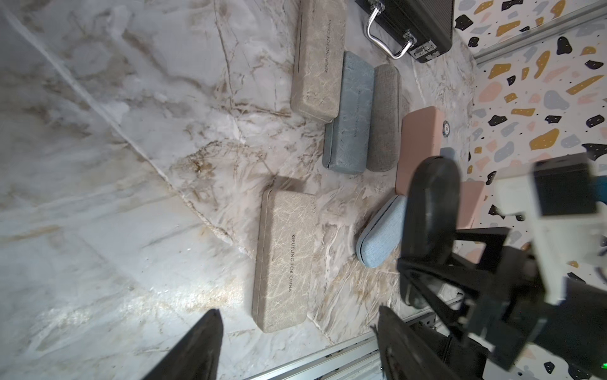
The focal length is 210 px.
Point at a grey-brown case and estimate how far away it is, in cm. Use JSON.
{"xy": [289, 219], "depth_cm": 25.8}
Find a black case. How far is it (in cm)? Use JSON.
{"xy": [424, 17], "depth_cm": 36.9}
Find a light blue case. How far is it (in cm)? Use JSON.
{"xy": [380, 238], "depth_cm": 36.0}
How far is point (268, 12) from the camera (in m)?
0.27
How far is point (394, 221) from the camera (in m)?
0.38
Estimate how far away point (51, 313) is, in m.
0.17
